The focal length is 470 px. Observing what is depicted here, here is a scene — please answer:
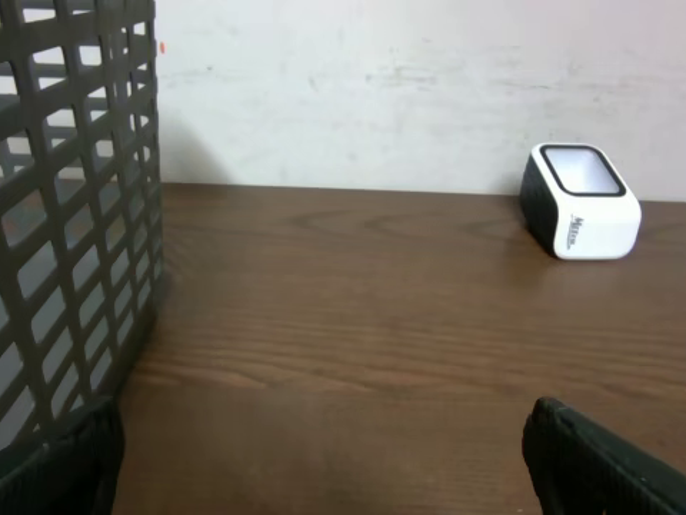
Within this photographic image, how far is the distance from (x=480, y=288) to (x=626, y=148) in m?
0.328

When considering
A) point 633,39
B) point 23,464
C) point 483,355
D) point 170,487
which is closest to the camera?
point 23,464

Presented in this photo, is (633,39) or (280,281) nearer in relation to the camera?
(280,281)

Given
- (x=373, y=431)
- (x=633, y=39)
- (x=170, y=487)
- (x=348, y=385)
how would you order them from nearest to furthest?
(x=170, y=487), (x=373, y=431), (x=348, y=385), (x=633, y=39)

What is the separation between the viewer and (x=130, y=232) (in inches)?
11.16

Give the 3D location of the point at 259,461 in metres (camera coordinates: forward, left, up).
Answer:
(0.273, 0.050, -0.121)

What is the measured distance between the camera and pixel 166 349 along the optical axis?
347 mm

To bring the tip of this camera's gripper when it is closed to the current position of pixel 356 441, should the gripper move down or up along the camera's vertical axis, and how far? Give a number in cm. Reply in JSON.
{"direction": "down", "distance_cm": 8.1}

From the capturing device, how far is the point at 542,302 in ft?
1.390

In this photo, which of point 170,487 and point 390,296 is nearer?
point 170,487

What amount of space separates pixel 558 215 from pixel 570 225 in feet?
0.052

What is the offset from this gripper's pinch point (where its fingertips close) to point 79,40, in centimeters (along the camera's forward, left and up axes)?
(9.8, 10.8, 12.7)

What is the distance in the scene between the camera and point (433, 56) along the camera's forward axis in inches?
20.97

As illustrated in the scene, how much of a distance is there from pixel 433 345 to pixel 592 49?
16.02 inches

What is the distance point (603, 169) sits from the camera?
0.500m

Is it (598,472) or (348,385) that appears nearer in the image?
(598,472)

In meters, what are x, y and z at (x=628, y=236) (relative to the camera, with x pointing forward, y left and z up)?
(0.475, -0.285, 0.021)

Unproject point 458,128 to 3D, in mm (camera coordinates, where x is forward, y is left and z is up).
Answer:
(577, -141, 159)

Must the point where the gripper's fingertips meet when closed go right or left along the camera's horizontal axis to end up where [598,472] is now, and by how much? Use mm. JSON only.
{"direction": "right", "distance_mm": 45}

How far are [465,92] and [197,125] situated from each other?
325 millimetres

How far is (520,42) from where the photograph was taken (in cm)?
52.8

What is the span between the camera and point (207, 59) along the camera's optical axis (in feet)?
1.717

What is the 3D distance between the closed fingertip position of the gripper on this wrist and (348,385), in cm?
24.0

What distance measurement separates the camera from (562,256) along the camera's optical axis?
483mm

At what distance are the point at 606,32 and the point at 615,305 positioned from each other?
0.314m

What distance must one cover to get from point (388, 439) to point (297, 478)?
0.061 metres

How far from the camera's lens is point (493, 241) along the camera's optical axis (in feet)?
1.691
